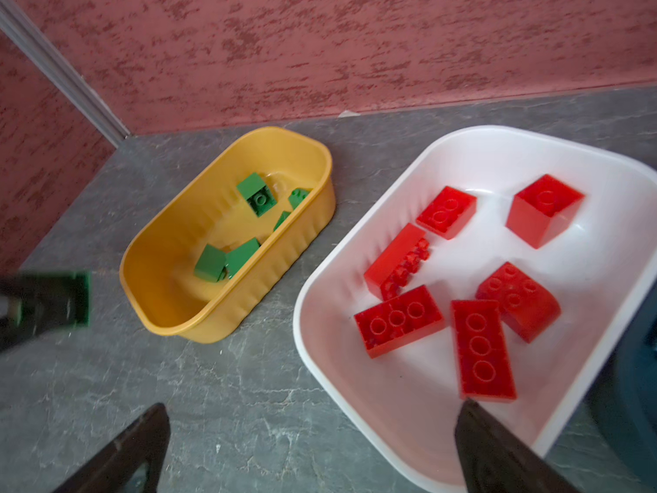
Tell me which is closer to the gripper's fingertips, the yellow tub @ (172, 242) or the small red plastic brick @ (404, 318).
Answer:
The small red plastic brick
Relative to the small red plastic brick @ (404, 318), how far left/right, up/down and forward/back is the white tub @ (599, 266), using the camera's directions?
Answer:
Right by 143 mm, then up by 40 mm, then back by 13 mm
